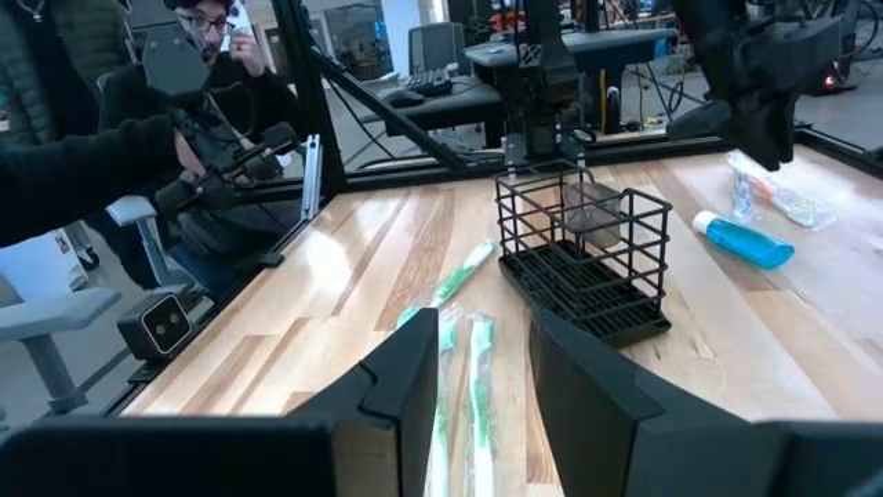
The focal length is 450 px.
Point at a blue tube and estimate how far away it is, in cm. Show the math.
Location: (749, 243)
Edge pixels: (693, 222), (787, 260)
Span in the image = √((787 - 693)² + (260 - 222)²) = 101 px
Real span ≈ 8.8 cm
Depth = focal length × real span / span in the image = 450 × 8.8 / 101 = 39.2 cm
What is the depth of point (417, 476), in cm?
7.6
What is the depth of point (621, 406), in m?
0.06
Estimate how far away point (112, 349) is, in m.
1.96
